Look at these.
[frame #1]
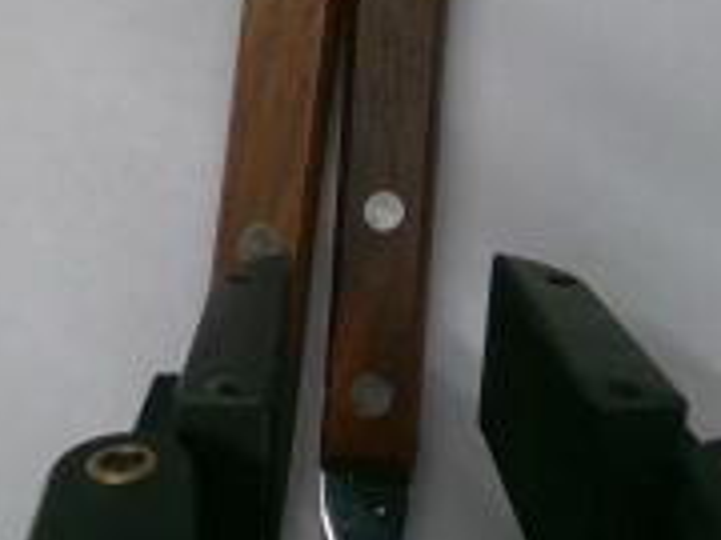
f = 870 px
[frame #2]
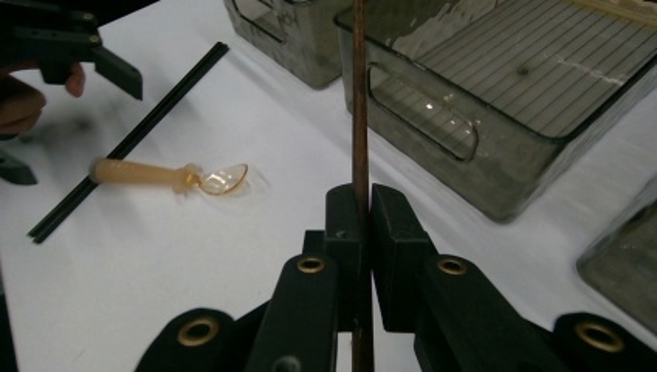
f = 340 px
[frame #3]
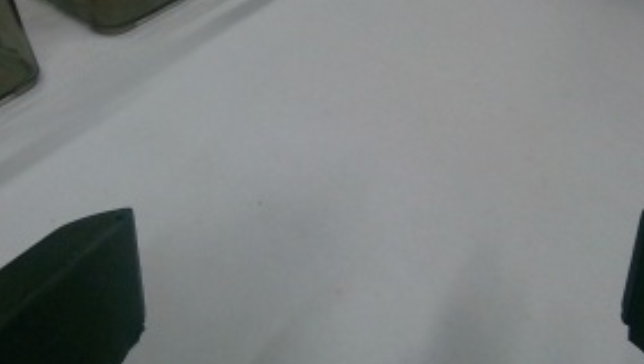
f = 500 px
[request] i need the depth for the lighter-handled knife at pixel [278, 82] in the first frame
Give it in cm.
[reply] Approx. 13.1 centimetres.
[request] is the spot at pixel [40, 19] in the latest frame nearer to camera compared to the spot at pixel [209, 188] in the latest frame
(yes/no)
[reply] No.
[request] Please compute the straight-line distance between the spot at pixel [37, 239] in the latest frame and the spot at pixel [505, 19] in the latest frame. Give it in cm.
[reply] Approx. 23.5 centimetres.
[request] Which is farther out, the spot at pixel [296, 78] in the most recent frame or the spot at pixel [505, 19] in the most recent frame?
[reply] The spot at pixel [505, 19] in the most recent frame.
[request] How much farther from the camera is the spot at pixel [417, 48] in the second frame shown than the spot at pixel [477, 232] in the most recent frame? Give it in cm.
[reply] 12.5 centimetres.
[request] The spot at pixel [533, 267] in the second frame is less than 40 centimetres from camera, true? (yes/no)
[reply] Yes.
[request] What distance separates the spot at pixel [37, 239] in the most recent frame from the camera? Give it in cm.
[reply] Approx. 14.6 centimetres.
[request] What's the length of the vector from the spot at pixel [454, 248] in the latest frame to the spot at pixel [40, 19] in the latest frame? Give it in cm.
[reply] Approx. 19.4 centimetres.
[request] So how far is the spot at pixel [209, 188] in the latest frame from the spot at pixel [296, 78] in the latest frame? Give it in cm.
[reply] Approx. 6.7 centimetres.
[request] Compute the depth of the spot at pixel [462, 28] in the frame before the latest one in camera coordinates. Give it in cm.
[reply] Approx. 31.3 centimetres.
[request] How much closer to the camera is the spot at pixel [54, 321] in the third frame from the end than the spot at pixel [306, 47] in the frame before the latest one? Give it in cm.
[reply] 12.7 centimetres.
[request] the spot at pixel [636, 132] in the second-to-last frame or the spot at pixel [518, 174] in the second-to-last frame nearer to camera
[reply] The spot at pixel [518, 174] in the second-to-last frame.
